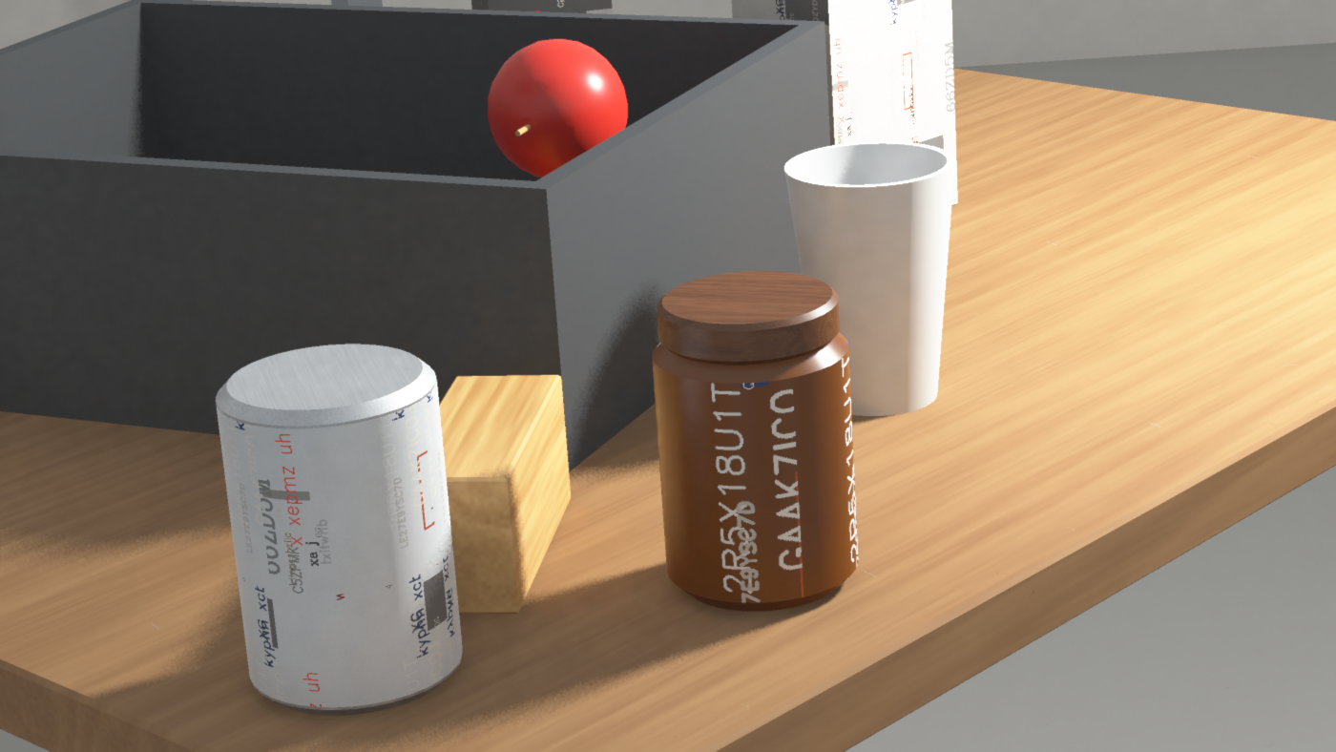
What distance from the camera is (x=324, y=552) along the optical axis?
0.942 metres

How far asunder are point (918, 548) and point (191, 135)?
0.626 metres

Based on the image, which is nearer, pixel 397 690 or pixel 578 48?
pixel 397 690

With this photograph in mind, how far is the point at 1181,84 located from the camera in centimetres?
460.0

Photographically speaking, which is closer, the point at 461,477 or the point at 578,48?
the point at 461,477

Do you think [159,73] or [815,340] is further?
[159,73]

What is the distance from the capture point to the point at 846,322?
3.910 feet

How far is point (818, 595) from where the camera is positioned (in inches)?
40.35

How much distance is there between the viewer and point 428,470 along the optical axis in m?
0.956

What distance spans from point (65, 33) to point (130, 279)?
294mm

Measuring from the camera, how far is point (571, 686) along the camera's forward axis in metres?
0.976

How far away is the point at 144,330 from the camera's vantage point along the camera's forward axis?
1236 mm

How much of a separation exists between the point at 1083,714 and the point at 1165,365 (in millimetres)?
1306

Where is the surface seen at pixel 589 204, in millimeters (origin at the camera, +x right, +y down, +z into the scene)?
(-32, -70, 1165)

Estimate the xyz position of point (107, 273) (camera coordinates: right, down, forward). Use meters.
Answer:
(-0.242, -0.044, 1.234)

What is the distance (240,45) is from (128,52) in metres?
0.062

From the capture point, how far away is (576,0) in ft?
5.374
